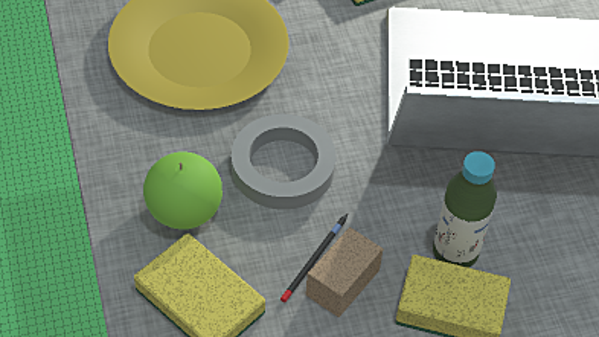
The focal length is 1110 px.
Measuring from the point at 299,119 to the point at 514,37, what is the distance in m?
0.306

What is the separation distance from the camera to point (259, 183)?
3.960ft

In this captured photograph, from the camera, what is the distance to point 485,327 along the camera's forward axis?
1.098 m

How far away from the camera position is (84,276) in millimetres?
2064

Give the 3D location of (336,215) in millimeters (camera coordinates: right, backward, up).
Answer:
(40, -1214, -51)

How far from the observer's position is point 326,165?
122.5 cm

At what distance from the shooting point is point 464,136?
3.989 ft

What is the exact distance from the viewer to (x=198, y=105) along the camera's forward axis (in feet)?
4.190

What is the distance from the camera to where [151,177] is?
3.800 feet

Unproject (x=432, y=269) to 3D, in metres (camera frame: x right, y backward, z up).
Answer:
(0.136, -1.137, -0.103)

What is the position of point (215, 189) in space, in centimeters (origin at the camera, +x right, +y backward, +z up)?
(-8.6, -116.2, -2.2)

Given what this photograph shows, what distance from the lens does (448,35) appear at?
1.365 m

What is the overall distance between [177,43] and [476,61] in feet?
1.179

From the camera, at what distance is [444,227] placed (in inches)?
44.70
